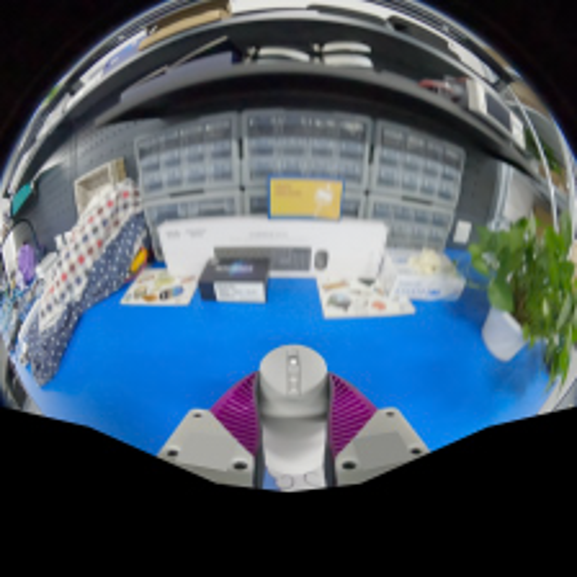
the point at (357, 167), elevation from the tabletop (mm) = 254
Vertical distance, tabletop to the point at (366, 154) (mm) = 290
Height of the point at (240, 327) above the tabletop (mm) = 0
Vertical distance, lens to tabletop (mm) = 305
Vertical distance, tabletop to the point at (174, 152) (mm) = 309
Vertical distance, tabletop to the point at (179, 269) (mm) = 22
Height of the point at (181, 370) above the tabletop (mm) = 0
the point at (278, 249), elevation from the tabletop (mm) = 75
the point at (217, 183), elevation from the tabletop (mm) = 213
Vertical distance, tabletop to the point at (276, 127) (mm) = 338
